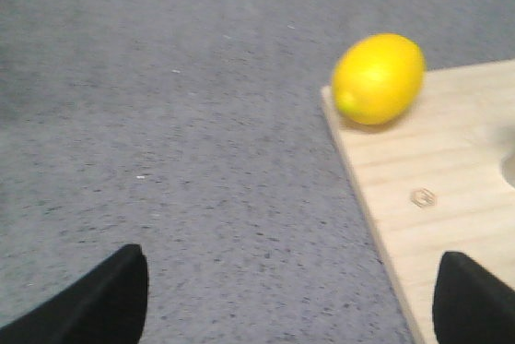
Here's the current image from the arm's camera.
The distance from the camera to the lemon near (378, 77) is 33.0 centimeters.
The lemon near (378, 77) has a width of 6.4 centimeters.
